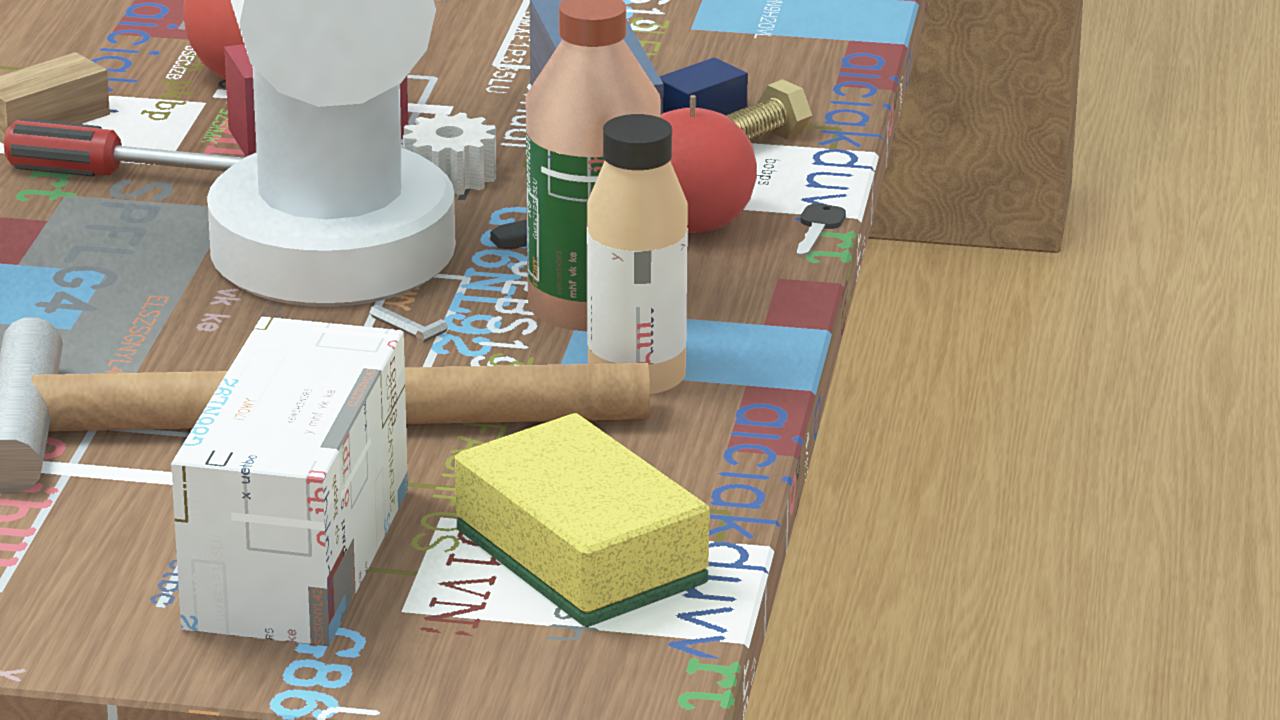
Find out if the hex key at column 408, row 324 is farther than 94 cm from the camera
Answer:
yes
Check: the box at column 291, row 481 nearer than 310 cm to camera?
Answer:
yes
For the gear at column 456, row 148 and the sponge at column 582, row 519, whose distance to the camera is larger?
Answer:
the gear
